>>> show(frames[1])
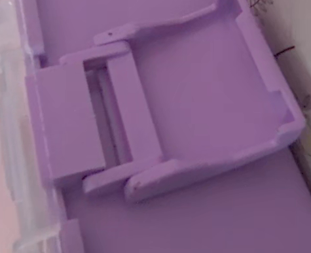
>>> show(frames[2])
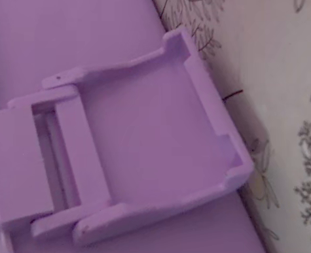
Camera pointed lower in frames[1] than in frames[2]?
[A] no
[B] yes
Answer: [B]
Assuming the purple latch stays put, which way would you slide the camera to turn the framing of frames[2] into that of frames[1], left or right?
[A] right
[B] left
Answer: [B]
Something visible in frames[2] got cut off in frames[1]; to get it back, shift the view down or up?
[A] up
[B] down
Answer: [A]
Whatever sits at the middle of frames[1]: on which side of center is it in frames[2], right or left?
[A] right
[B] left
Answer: [B]
